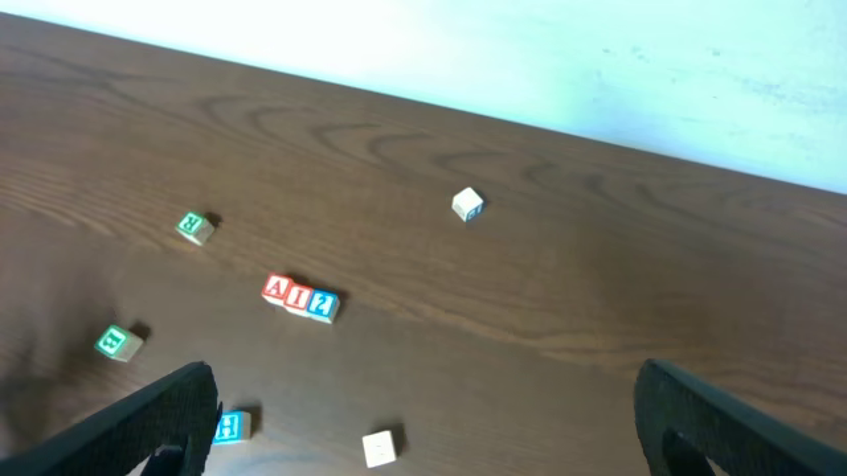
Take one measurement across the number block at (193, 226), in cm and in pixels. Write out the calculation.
True size ≈ 4.0 cm
Edge pixels: (182, 218), (207, 237)
Size in pixels = √((207 − 182)² + (237 − 218)²) = 31 px
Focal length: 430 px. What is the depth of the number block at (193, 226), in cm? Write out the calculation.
Distance from the camera = focal length × true size ÷ size in pixels = 430 × 4.0 ÷ 31 = 55.5 cm
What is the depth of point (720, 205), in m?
0.621
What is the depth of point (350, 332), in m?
0.537
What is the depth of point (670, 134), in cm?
65.0
